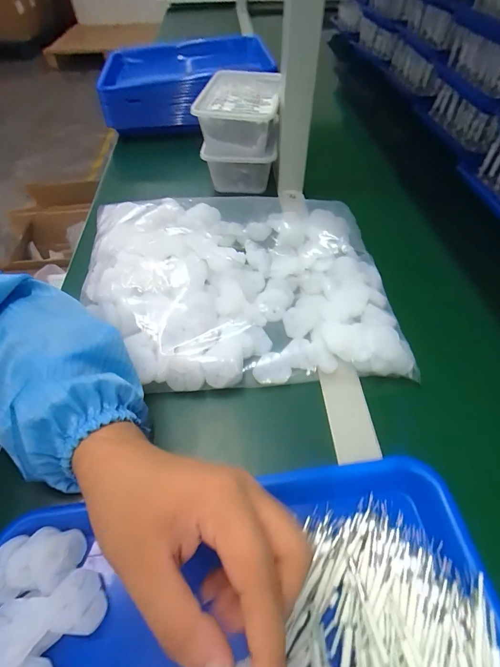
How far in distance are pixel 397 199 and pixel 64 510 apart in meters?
0.828

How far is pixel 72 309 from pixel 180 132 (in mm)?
493

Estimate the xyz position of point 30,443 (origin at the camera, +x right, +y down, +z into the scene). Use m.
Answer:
(-0.140, 0.070, 0.218)

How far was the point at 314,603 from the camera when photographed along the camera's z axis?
227 mm

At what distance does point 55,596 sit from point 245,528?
0.157m

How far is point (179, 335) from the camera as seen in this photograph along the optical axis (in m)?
0.341

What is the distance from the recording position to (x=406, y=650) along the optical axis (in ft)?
0.673

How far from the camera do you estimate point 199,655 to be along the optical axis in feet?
0.489

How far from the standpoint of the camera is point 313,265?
432 millimetres

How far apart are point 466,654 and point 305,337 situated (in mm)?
260

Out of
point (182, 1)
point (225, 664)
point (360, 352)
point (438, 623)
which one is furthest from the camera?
point (182, 1)

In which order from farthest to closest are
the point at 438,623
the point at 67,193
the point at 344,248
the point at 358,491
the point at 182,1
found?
the point at 182,1 → the point at 67,193 → the point at 344,248 → the point at 358,491 → the point at 438,623

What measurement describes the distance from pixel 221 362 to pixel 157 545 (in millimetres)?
181

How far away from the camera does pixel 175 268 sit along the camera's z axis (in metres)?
0.351

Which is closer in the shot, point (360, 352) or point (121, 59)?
point (360, 352)

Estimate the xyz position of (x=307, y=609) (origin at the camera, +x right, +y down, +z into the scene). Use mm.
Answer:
(38, 183, 226)

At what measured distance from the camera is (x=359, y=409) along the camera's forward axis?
1.082 feet

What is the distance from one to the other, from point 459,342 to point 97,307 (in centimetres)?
58.3

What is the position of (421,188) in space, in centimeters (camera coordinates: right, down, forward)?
(36.7, -31.1, 73.3)

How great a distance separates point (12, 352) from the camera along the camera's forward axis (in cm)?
26.8

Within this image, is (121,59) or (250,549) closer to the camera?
(250,549)

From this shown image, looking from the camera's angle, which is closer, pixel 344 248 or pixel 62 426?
pixel 62 426

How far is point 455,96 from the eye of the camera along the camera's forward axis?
693mm
